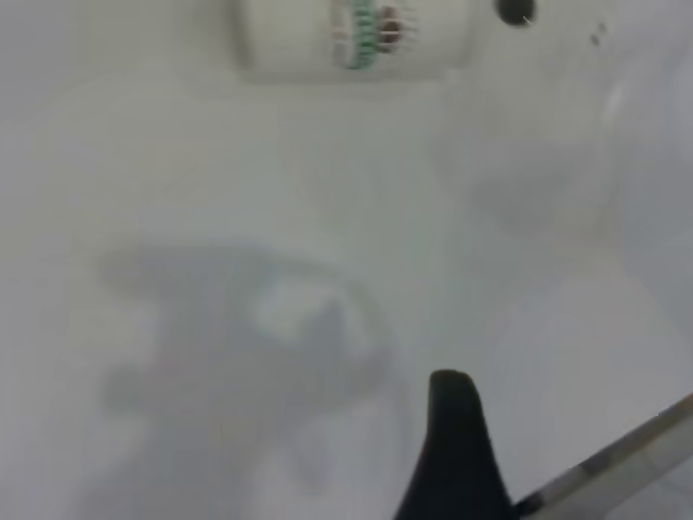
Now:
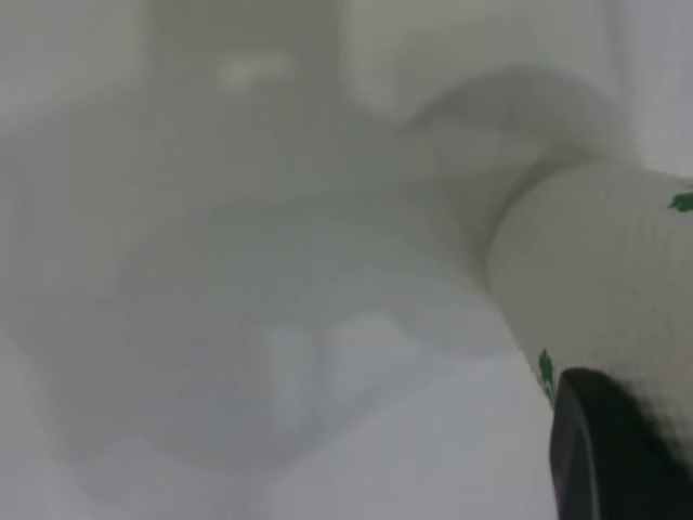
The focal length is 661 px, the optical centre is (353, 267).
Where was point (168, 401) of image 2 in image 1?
[104, 229]
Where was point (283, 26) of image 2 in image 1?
[164, 27]
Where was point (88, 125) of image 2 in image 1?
[70, 71]
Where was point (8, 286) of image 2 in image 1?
[22, 153]
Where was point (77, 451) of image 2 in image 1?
[50, 259]
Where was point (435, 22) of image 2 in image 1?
[240, 26]
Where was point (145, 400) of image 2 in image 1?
[91, 227]
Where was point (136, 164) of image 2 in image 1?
[92, 91]
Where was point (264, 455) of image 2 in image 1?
[163, 272]
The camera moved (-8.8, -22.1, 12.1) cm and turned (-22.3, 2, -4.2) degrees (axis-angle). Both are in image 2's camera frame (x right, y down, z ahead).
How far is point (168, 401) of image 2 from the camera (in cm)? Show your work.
In image 1: (104, 229)
Lens distortion: small
Corrected for the turn = (104, 229) rotated by (22.3, -2, 4.2) degrees = (61, -75)
Shift in y = -75 - 401 = -476 px
Pixels from centre = -75 - 267 = -342 px
Depth = (focal length * move down - pixels from centre * move ahead) / shift = (661 * (-22.1) - (-342) * 12.1) / (-476) = (-14608.1 - (-4138.2)) / (-476) = -10469.9 / (-476) = 22.0 cm
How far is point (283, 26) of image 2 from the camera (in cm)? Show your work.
In image 1: (164, 27)
Lens distortion: small
Corrected for the turn = (164, 27) rotated by (22.3, -2, 4.2) degrees = (117, -360)
Shift in y = -360 - 26 = -386 px
Pixels from centre = -360 - 267 = -627 px
Depth = (focal length * move down - pixels from centre * move ahead) / shift = (661 * (-22.1) - (-627) * 12.1) / (-386) = (-14608.1 - (-7586.7)) / (-386) = -7021.4 / (-386) = 18.2 cm
